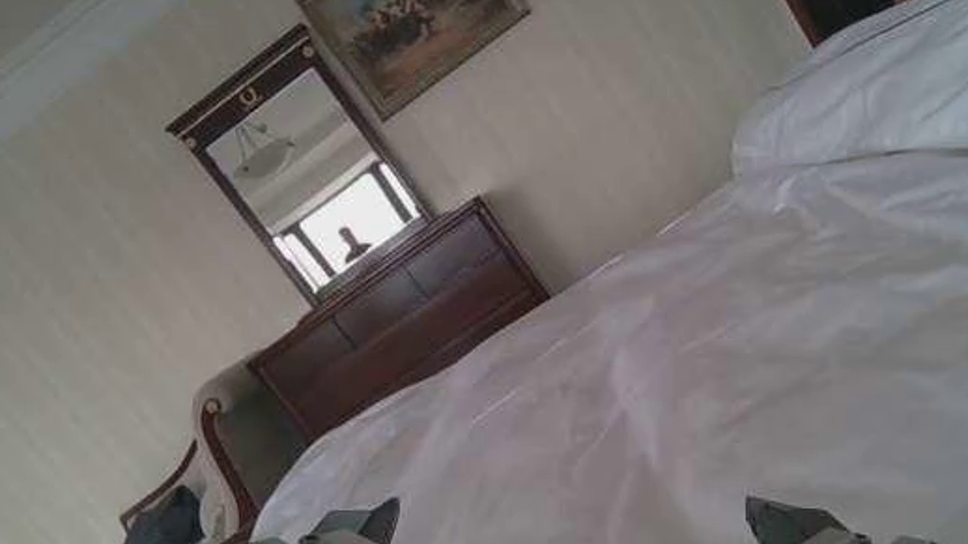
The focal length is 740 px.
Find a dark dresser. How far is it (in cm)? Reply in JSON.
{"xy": [455, 283], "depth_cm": 290.1}
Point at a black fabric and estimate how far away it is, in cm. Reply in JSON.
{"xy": [163, 533], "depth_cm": 297.2}
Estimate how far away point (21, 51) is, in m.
3.048
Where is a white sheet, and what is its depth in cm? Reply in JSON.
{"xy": [886, 339], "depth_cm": 47.7}
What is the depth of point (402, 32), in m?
3.136
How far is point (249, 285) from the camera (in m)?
3.345
